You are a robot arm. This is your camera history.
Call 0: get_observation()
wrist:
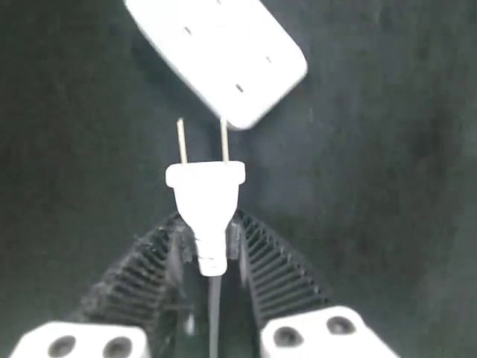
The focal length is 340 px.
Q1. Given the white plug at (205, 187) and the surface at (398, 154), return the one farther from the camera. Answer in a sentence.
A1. Between the white plug at (205, 187) and the surface at (398, 154), the object deeper in the scene is the surface at (398, 154).

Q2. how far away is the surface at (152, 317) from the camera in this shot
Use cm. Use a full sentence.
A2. The distance from the camera to the surface at (152, 317) comes out to 8.1 cm.

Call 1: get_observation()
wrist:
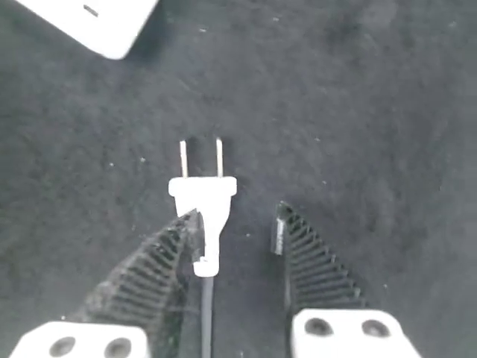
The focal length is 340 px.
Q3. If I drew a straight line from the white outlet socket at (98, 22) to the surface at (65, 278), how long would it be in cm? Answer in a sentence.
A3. The actual distance between the white outlet socket at (98, 22) and the surface at (65, 278) is close to 9.3 cm.

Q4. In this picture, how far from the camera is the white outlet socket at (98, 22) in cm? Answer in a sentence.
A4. The distance from the camera to the white outlet socket at (98, 22) is 10.3 cm.

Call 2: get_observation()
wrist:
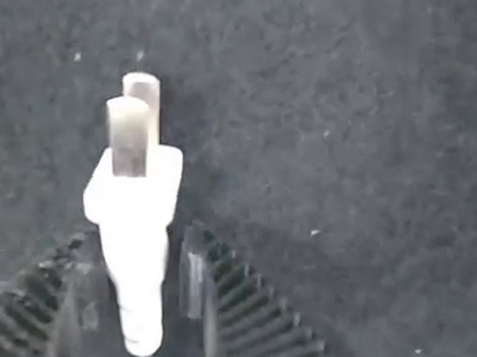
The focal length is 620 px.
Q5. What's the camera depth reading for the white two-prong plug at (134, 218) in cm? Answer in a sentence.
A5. In this image, the depth of the white two-prong plug at (134, 218) is roughly 10.7 cm.

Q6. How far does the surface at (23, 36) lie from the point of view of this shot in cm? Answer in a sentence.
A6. Judging by eye, the surface at (23, 36) is 10.5 cm from the camera.

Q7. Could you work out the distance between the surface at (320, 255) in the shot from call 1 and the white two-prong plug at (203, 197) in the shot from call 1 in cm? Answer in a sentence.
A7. The Euclidean distance from the surface at (320, 255) in the shot from call 1 to the white two-prong plug at (203, 197) in the shot from call 1 measures 4.3 cm.

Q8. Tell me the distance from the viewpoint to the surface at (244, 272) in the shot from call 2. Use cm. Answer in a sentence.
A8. The surface at (244, 272) in the shot from call 2 sits 11.0 cm from the camera.

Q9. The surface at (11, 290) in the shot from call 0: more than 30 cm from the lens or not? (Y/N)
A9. N

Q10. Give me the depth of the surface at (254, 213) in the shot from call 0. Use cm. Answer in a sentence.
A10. From where the picture was taken, the surface at (254, 213) in the shot from call 0 is about 13.0 cm away.

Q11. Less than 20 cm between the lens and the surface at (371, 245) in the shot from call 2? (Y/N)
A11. Y

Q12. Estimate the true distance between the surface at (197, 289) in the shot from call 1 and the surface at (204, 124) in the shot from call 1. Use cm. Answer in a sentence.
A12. The direct distance between the surface at (197, 289) in the shot from call 1 and the surface at (204, 124) in the shot from call 1 works out to 6.6 cm.

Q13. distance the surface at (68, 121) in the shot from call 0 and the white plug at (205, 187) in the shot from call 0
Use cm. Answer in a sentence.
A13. The distance of the surface at (68, 121) in the shot from call 0 from the white plug at (205, 187) in the shot from call 0 is about 5.2 cm.

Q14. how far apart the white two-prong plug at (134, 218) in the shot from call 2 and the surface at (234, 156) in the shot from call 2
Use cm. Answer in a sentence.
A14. A straight line from the white two-prong plug at (134, 218) in the shot from call 2 to the surface at (234, 156) in the shot from call 2 would be 2.4 cm long.

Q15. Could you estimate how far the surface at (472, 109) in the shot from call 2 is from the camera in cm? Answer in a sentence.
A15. In camera coordinates, the surface at (472, 109) in the shot from call 2 has a depth of 12.2 cm.

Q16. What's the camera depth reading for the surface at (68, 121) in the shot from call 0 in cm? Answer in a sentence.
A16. The camera sees the surface at (68, 121) in the shot from call 0 at a depth of 11.5 cm.

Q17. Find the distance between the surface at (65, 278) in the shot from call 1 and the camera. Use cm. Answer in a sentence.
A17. In camera coordinates, the surface at (65, 278) in the shot from call 1 has a depth of 13.0 cm.

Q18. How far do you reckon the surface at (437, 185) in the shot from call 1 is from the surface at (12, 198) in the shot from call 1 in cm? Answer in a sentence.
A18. A straight line from the surface at (437, 185) in the shot from call 1 to the surface at (12, 198) in the shot from call 1 would be 16.3 cm long.

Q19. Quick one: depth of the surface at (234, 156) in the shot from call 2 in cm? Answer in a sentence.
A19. The picture puts the surface at (234, 156) in the shot from call 2 at a depth of 11.9 cm.

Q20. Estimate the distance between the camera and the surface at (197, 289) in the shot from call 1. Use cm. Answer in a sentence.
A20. The picture puts the surface at (197, 289) in the shot from call 1 at a depth of 13.7 cm.

